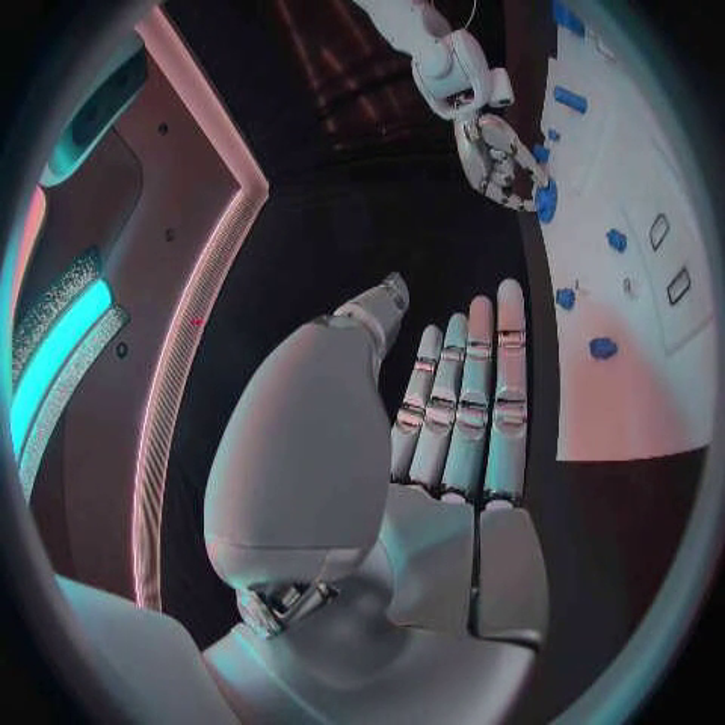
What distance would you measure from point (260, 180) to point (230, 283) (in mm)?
1041

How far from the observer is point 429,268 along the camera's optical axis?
2.330 feet

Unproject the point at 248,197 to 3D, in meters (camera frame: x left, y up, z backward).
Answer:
(1.126, 1.258, -1.519)

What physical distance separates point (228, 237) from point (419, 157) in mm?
1520

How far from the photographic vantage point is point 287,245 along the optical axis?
1.091m

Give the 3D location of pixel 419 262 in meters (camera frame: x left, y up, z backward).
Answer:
(-0.201, 0.306, -0.734)

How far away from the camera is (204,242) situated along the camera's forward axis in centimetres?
124.1

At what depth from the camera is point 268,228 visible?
1.274 meters

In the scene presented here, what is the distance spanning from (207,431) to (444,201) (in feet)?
5.005

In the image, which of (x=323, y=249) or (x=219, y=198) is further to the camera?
(x=219, y=198)

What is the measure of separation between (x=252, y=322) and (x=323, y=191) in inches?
31.79

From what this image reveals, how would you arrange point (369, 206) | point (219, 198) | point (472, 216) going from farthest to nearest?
point (219, 198) > point (369, 206) > point (472, 216)

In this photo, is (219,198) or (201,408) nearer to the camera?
(201,408)

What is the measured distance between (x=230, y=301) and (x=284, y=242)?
0.484 meters

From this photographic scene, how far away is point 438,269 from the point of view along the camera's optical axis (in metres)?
0.693

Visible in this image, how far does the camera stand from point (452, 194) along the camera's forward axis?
30.57 inches

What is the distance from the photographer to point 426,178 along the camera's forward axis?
86.0 centimetres

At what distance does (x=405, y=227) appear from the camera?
809 millimetres

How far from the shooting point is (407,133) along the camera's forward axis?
0.905 meters

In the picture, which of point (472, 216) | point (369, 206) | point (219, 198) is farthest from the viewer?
point (219, 198)

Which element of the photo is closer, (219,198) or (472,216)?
(472,216)

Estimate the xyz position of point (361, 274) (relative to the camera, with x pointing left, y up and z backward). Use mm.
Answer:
(20, 291, -819)

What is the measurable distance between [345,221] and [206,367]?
1.095 meters
